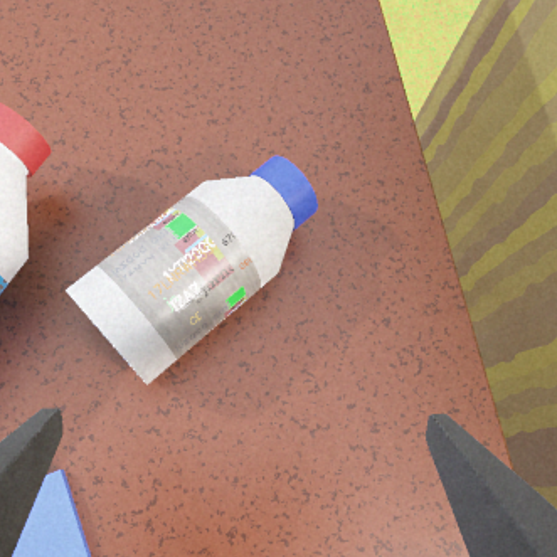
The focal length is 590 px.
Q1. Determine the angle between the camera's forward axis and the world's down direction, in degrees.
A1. 20 degrees

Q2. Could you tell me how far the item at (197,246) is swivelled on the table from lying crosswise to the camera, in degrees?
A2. 43 degrees

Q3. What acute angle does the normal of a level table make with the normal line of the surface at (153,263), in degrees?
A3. 9 degrees

